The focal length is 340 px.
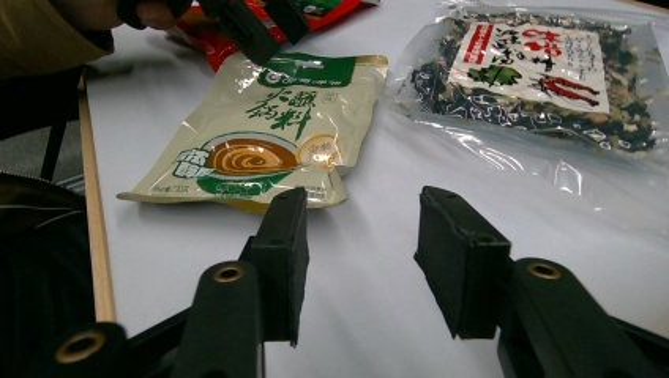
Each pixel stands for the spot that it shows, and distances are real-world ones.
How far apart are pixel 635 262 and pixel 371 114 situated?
0.536ft

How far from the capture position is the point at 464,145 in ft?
0.711

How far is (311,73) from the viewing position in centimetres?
27.2

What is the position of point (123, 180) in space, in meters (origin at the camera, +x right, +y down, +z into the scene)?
(-0.133, -0.005, 0.216)

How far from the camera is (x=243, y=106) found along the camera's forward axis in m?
0.246

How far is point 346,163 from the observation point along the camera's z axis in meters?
0.201

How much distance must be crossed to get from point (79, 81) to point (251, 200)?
0.879 ft

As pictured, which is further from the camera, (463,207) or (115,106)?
(115,106)

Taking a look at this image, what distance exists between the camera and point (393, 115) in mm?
243

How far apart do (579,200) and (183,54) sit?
13.51 inches

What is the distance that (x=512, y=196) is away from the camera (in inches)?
7.35

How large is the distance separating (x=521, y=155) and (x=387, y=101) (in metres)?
0.098

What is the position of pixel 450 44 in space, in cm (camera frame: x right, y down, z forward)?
(9.3, -11.5, 27.3)

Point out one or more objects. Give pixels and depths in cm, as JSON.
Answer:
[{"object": "pouch", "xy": [261, 134], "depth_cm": 21.8}]

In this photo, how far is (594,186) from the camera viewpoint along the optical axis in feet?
0.612

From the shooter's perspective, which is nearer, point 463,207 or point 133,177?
point 463,207

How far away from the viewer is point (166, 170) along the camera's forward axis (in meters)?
0.205

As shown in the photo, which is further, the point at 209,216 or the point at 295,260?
the point at 209,216
